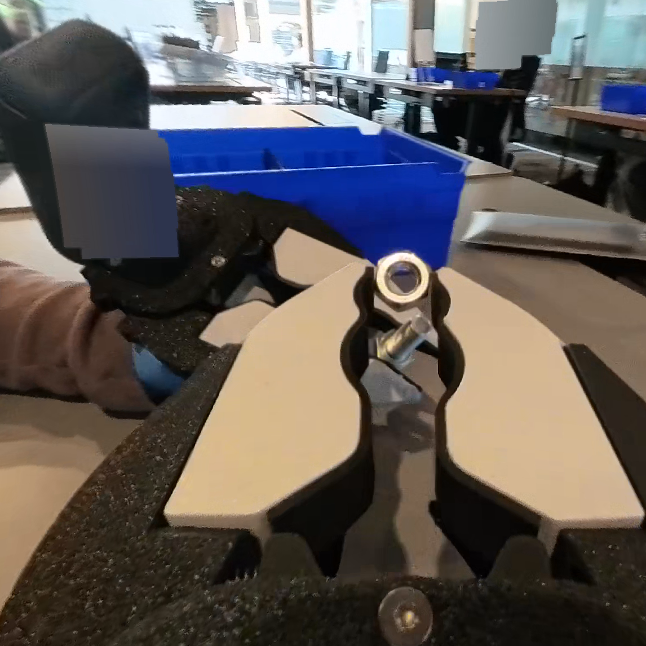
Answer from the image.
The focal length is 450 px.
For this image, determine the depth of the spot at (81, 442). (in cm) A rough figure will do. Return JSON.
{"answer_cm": 26}
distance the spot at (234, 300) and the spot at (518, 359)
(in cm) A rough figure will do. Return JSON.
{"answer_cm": 16}
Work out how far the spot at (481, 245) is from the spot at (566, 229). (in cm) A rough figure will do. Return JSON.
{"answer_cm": 9}
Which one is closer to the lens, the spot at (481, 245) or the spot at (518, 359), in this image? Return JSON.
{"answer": "spot at (518, 359)"}
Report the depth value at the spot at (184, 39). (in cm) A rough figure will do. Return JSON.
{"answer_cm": 339}
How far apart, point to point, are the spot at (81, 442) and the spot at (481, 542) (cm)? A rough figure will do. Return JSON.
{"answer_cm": 24}
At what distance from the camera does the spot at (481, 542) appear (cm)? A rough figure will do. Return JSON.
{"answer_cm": 7}
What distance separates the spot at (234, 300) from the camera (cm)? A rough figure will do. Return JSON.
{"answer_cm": 23}
